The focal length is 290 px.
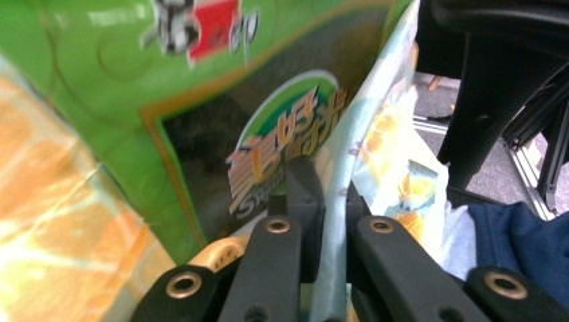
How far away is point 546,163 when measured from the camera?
3.303 feet

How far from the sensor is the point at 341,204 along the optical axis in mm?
85

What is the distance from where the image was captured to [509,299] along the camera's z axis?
0.173 feet

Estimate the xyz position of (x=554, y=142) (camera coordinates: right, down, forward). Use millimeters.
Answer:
(920, -63, 985)

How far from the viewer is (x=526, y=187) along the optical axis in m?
1.048

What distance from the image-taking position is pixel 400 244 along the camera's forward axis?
6.6 centimetres

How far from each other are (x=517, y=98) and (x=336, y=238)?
0.388 meters

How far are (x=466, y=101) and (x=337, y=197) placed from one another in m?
0.362

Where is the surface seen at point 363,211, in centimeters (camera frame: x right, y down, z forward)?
(2.3, 1.5, 8.5)

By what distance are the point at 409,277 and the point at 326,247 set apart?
0.027 m

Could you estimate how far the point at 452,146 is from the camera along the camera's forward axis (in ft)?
1.365

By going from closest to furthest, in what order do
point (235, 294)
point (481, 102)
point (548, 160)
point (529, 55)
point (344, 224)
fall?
point (235, 294) → point (344, 224) → point (529, 55) → point (481, 102) → point (548, 160)

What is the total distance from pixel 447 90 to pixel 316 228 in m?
1.574

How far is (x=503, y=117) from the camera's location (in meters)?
0.368

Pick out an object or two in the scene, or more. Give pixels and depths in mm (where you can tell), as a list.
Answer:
- dark stand (483,101): 357 mm
- green packet (201,101)

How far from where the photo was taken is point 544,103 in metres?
1.012

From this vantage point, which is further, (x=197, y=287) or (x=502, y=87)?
(x=502, y=87)

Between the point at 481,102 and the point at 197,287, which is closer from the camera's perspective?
the point at 197,287
